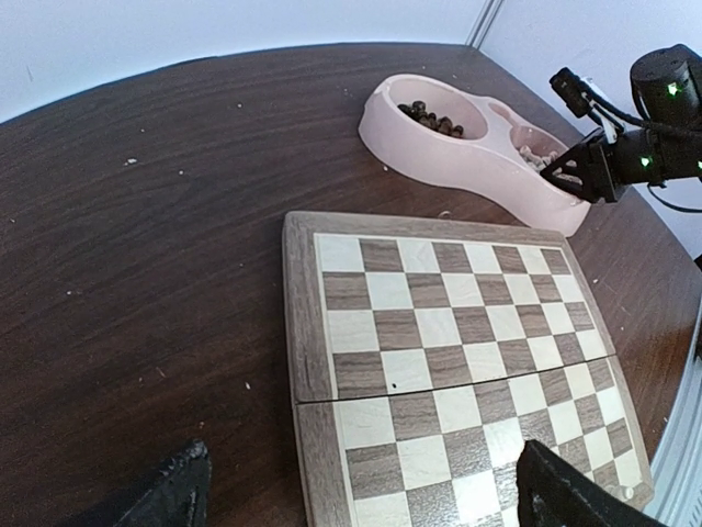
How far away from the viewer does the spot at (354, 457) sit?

19.0 centimeters.

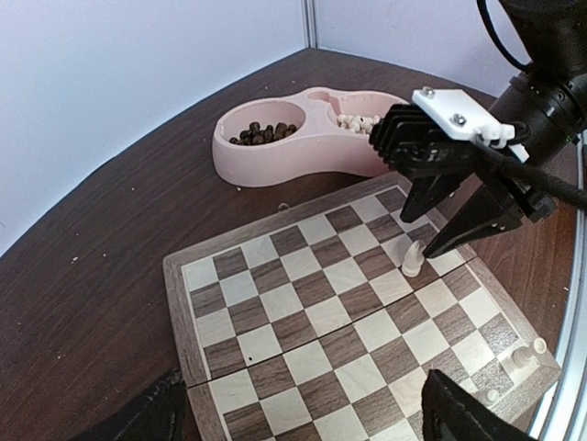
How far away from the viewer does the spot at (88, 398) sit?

22.8 centimeters.

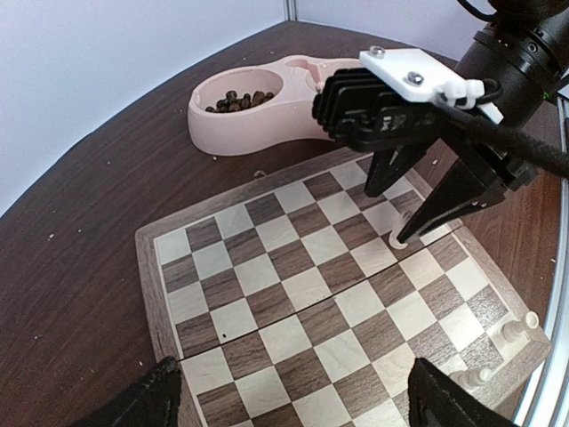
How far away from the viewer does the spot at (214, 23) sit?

56.8 centimeters.

